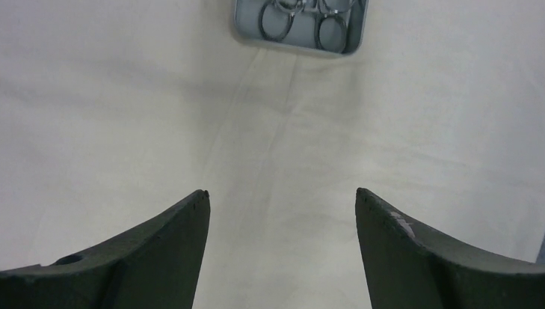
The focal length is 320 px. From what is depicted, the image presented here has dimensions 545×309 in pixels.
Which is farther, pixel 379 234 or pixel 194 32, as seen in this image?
pixel 194 32

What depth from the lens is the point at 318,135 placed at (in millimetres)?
254

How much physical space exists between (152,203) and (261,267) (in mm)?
102

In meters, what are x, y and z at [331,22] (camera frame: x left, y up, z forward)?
(-0.044, 0.097, 0.237)

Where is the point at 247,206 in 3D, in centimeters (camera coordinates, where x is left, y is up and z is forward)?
(1.9, -4.0, 25.4)

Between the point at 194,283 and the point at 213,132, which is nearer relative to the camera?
the point at 194,283

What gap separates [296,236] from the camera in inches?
10.58

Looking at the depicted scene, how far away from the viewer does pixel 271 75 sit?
237 millimetres

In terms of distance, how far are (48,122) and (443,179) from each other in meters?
0.314

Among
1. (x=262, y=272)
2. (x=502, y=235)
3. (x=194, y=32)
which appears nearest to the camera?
(x=194, y=32)

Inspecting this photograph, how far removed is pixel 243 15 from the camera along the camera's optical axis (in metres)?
0.225

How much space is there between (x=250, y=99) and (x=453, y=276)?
19.4cm

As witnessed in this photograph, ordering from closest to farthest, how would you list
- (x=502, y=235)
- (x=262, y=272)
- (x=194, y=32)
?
(x=194, y=32), (x=262, y=272), (x=502, y=235)

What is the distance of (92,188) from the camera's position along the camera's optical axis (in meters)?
0.229

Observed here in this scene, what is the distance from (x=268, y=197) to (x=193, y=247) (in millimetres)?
137

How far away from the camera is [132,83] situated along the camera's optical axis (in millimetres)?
220

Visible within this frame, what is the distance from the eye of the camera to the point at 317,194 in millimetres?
265

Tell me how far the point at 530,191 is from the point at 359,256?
191 mm

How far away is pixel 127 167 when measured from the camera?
9.07 inches

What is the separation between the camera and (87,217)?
9.15 inches

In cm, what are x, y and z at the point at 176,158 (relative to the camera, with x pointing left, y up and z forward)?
(6.9, -0.3, 23.6)

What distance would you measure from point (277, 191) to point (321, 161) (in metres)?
0.043

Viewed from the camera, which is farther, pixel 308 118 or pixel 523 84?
pixel 523 84
